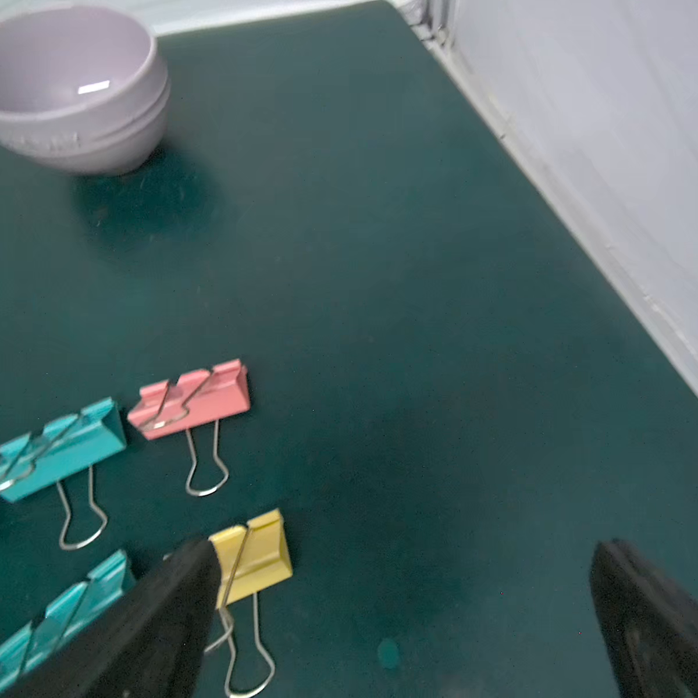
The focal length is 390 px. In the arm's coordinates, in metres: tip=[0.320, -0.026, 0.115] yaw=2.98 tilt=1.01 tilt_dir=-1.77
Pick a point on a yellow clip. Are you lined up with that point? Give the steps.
Yellow clip: pixel (264, 568)
Going straight down, the gripper lands at: (382, 580)
Offset right in the image ≈ -0.054 m
Offset up in the image ≈ 0.003 m
Image right, in the arm's axes = (cos(yaw), sin(yaw)) = (cos(2.98), sin(2.98)) = (-0.987, 0.161)
Image up, in the arm's axes = (-sin(yaw), cos(yaw)) = (-0.161, -0.987)
Move = offset right · image right + offset up · image up = -0.054 · (-0.987, 0.161) + 0.003 · (-0.161, -0.987) = (0.053, -0.012) m
New position = tip + move = (0.320, -0.026) + (0.053, -0.012) = (0.373, -0.038) m
Length of the move = √(0.053² + (-0.012)²) = 0.054 m
Lined up (within 0.02 m)? 0.054 ≥ 0.02, so no
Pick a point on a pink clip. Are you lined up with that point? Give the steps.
Pink clip: pixel (209, 396)
Going straight down, the gripper lands at: (382, 580)
Offset right in the image ≈ -0.096 m
Offset up in the image ≈ 0.080 m
Image right, in the arm's axes = (cos(yaw), sin(yaw)) = (cos(2.98), sin(2.98)) = (-0.987, 0.161)
Image up, in the arm's axes = (-sin(yaw), cos(yaw)) = (-0.161, -0.987)
Move = offset right · image right + offset up · image up = -0.096 · (-0.987, 0.161) + 0.080 · (-0.161, -0.987) = (0.082, -0.094) m
New position = tip + move = (0.320, -0.026) + (0.082, -0.094) = (0.402, -0.120) m
Length of the move = √(0.082² + (-0.094)²) = 0.125 m
Lined up (within 0.02 m)? 0.125 ≥ 0.02, so no
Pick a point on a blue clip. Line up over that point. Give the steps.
Blue clip: pixel (85, 599)
Going straight down, the gripper lands at: (382, 580)
Offset right in the image ≈ -0.129 m
Offset up in the image ≈ -0.008 m
Image right, in the arm's axes = (cos(yaw), sin(yaw)) = (cos(2.98), sin(2.98)) = (-0.987, 0.161)
Image up, in the arm's axes = (-sin(yaw), cos(yaw)) = (-0.161, -0.987)
Move = offset right · image right + offset up · image up = -0.129 · (-0.987, 0.161) + (-0.008) · (-0.161, -0.987) = (0.129, -0.013) m
New position = tip + move = (0.320, -0.026) + (0.129, -0.013) = (0.449, -0.039) m
Length of the move = √(0.129² + (-0.013)²) = 0.130 m
Lined up before moving (within 0.02 m)? 0.130 ≥ 0.02, so no
